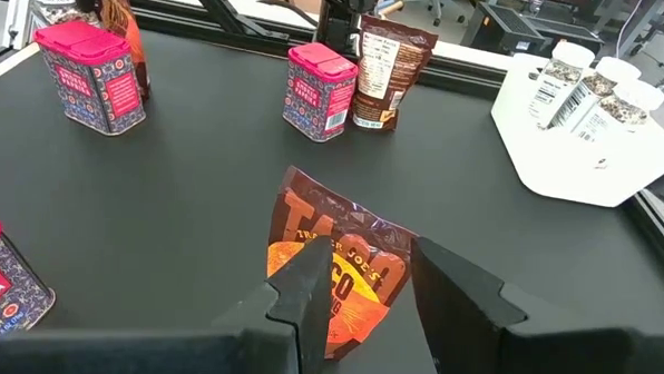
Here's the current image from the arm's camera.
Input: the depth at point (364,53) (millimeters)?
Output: 378mm
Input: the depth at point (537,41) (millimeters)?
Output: 1878mm
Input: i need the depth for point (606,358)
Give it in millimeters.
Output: 37mm
